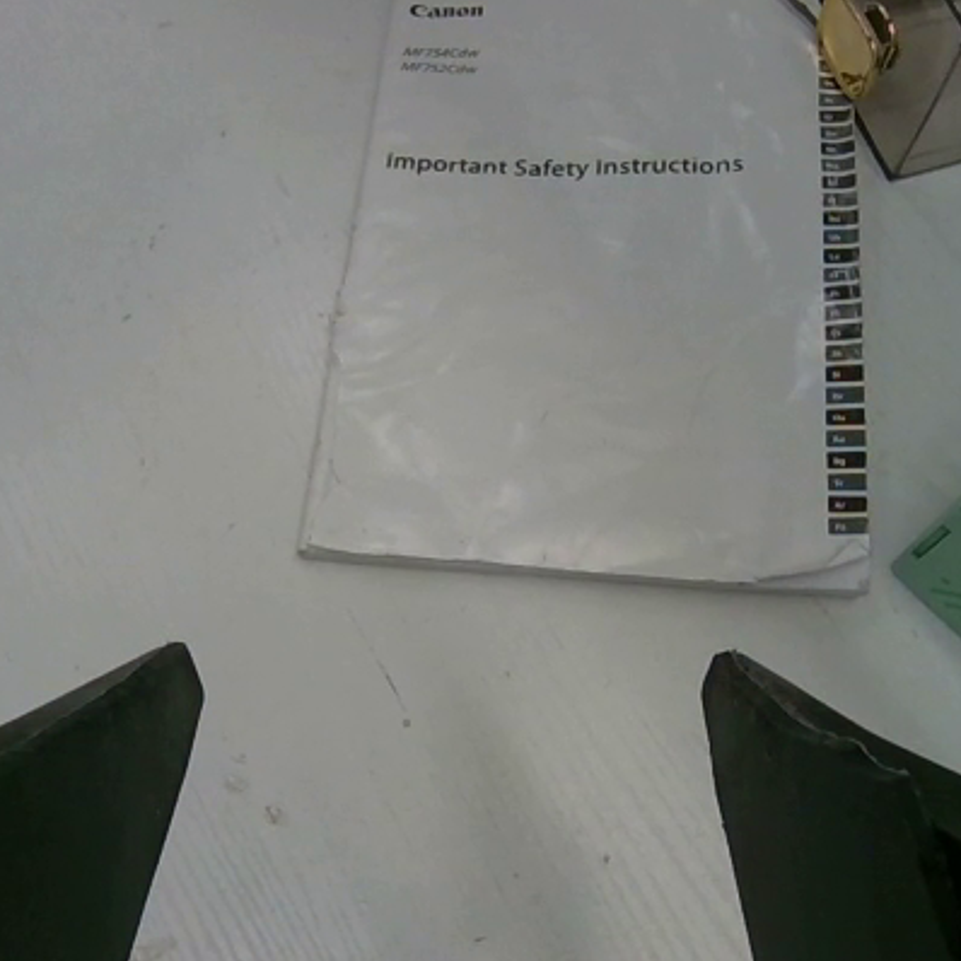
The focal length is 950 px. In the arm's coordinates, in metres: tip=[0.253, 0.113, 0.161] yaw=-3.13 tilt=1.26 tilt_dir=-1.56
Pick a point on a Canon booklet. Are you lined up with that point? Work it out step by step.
Canon booklet: at (585, 293)
Where the gripper would land if it went straight down: (468, 801)
Gap right in the picture ~ 0.039 m
Gap up in the picture ~ 0.175 m
Picture right, in the arm's axes = (cos(yaw), sin(yaw)) = (cos(-3.13), sin(-3.13)) = (-1.000, -0.012)
Picture up, in the arm's axes = (-sin(yaw), cos(yaw)) = (0.012, -1.000)
Move = gap right * picture right + gap up * picture up = 0.039 * (-1.000, -0.012) + 0.175 * (0.012, -1.000) = (-0.037, -0.175) m
Target = tip + move = (0.253, 0.113) + (-0.037, -0.175) = (0.216, -0.062) m
Distance to move = sqrt((-0.037)**2 + (-0.175)**2) = 0.179 m
Lined up (within 0.02 m)? 0.179 >= 0.02, so no
